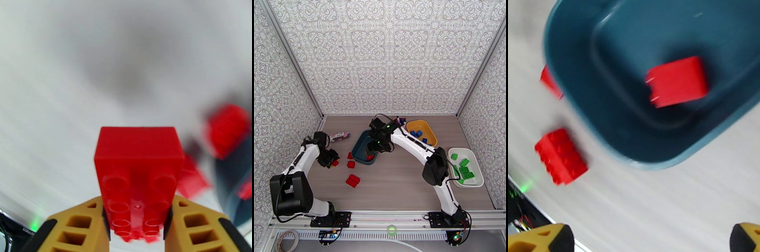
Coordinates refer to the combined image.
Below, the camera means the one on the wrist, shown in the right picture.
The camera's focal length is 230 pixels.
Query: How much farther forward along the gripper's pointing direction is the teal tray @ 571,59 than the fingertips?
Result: about 14 centimetres
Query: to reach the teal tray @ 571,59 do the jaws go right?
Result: nope
